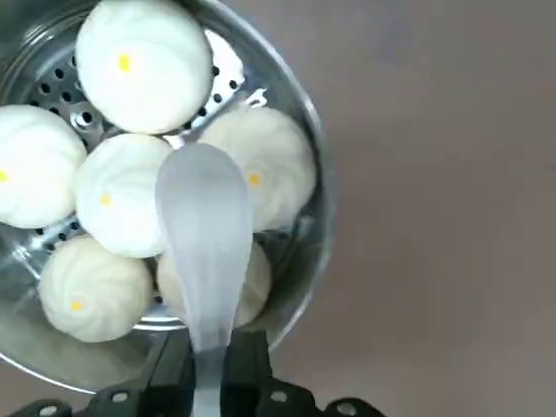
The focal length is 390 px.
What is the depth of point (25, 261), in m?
0.30
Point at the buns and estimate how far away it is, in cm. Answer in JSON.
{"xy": [143, 59], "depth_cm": 20.4}
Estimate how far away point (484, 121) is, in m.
0.38
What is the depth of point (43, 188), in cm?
23.6
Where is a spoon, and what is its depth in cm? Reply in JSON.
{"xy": [205, 235], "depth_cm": 14.4}
